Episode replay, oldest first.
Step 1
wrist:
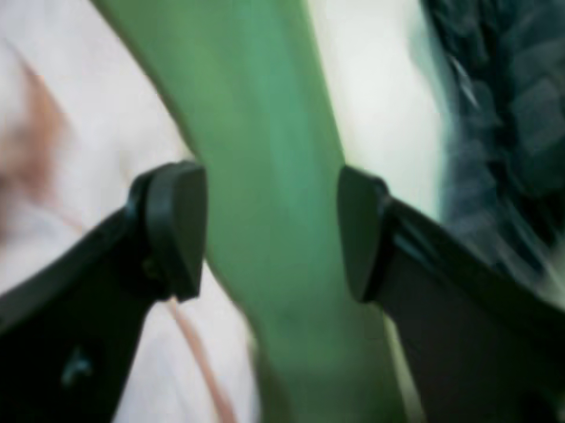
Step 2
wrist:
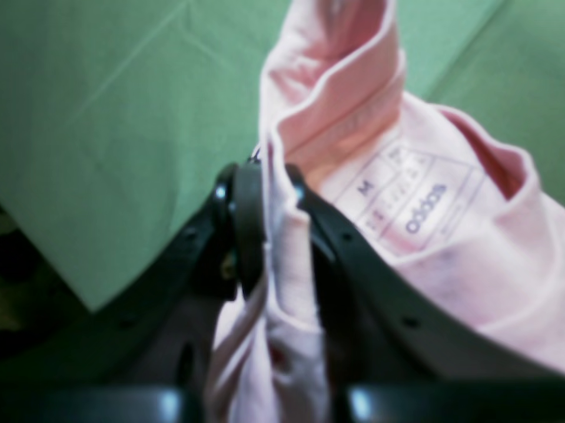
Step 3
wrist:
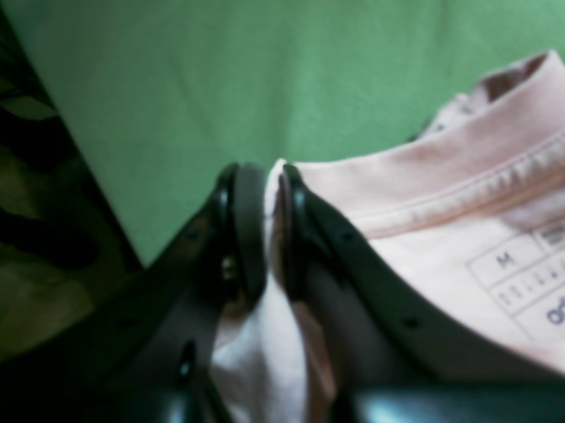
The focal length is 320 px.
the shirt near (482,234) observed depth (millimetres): 134
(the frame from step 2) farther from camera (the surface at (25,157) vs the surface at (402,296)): surface at (25,157)
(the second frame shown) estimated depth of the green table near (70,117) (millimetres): 284
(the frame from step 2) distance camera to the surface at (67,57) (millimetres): 305
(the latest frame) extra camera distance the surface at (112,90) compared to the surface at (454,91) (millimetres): 36
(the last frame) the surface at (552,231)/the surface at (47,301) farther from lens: surface at (47,301)
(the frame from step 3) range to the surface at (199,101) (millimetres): 201
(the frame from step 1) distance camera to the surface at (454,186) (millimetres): 280
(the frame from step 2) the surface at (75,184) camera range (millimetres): 262
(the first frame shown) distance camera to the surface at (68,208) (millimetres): 200
